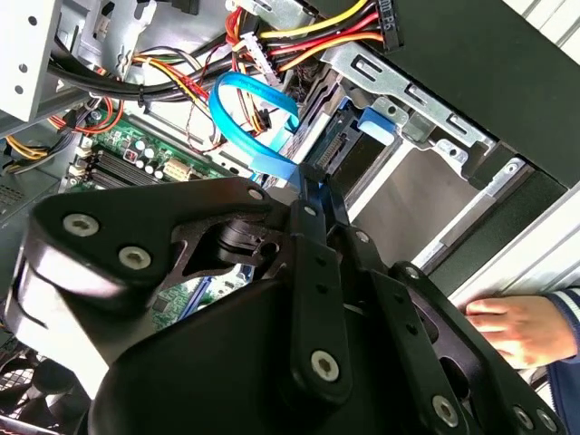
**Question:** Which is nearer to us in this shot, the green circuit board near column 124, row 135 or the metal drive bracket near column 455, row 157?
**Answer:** The metal drive bracket.

